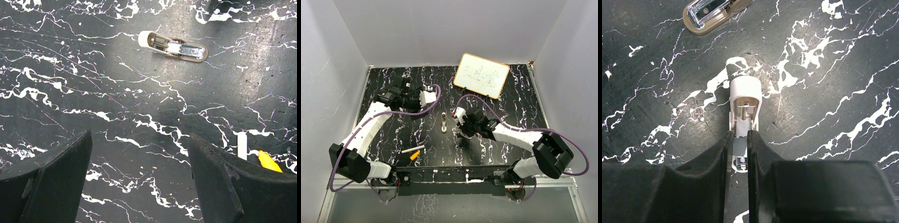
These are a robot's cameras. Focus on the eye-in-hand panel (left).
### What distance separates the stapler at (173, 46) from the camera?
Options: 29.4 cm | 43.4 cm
29.4 cm

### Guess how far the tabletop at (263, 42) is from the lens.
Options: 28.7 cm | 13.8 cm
28.7 cm

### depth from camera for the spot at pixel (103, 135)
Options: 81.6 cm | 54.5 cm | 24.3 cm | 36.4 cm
36.4 cm

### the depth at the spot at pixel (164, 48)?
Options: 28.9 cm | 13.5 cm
28.9 cm

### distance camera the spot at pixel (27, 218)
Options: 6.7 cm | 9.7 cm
6.7 cm

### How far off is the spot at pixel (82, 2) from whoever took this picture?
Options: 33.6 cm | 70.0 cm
33.6 cm

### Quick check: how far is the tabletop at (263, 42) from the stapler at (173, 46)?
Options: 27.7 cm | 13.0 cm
13.0 cm

